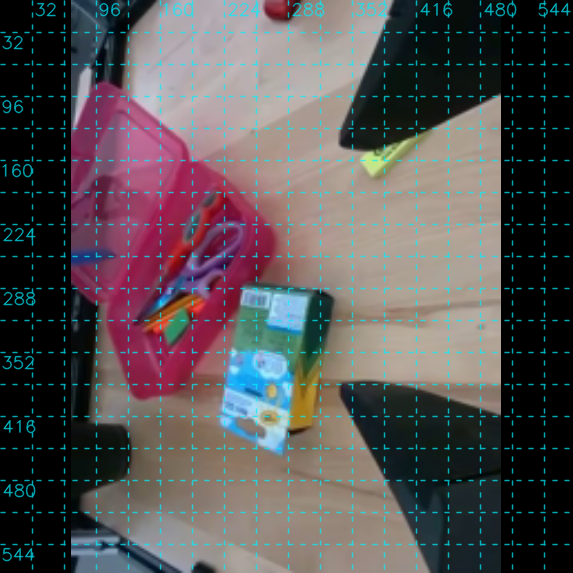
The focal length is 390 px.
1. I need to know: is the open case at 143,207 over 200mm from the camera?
Yep
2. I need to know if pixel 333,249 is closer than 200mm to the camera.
Nope
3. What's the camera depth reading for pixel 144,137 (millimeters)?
Approx. 412mm
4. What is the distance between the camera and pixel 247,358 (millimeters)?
Approx. 297mm
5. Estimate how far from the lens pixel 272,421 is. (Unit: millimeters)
Approx. 271mm
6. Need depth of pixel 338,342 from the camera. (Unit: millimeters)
Approx. 280mm
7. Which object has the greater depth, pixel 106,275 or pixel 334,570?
Pixel 106,275
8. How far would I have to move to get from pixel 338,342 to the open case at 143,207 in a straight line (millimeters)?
Approx. 271mm
